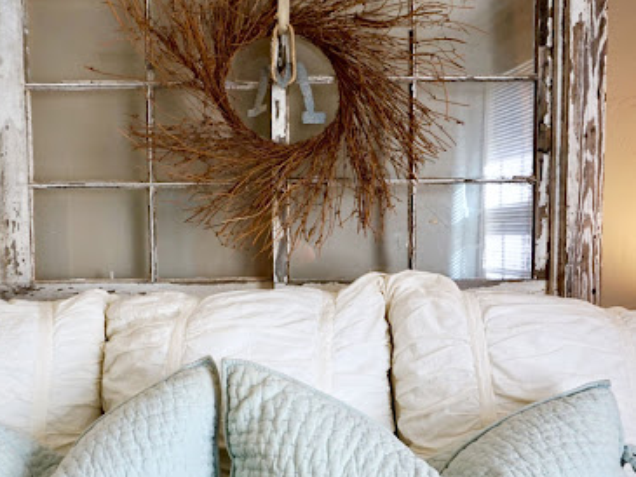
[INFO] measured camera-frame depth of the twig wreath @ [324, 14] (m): 2.49
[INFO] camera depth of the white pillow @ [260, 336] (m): 2.12
